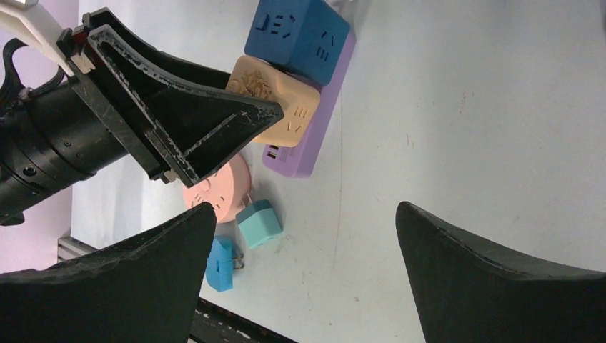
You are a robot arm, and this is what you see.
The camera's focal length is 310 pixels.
Question: what's the forward distance to the beige cube socket at <257, 80> from the fingertips along the approach axis
(in m) Use a full sentence.
Answer: To be level with the beige cube socket at <257, 80>, the gripper must still advance 0.120 metres.

Question: Is the beige cube socket at <257, 80> to the gripper's left or to its right? Use a full sentence.
Answer: The beige cube socket at <257, 80> lies to the gripper's left.

Question: How far left or right of the fingertips is the blue cube socket at <299, 30>? (in m) Use a full sentence.
Answer: The side-to-side move that centers the gripper on the blue cube socket at <299, 30> is 0.004 metres to the left.

Question: Tell me how much farther the gripper must advance to line up with the blue cube socket at <299, 30>. (in m) Use a full sentence.
Answer: Along where the gripper points, the separation between its tips and the blue cube socket at <299, 30> is 0.153 metres.

